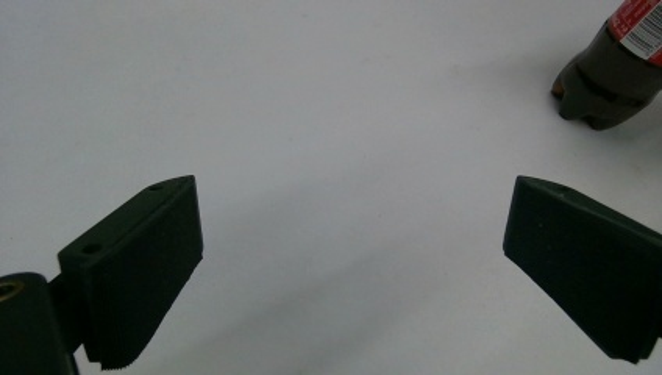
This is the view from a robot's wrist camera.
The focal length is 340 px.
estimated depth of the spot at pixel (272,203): 20 cm
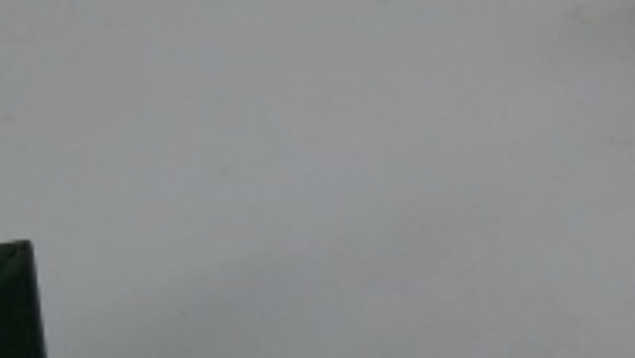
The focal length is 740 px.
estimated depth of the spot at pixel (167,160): 23 cm
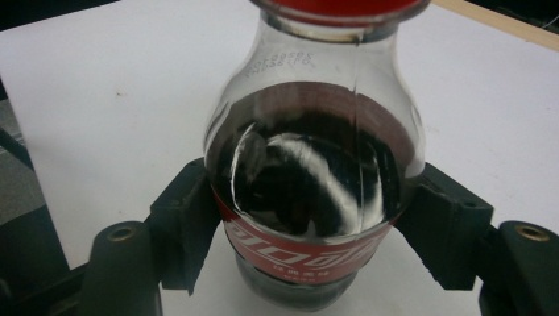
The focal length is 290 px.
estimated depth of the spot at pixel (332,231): 7 cm
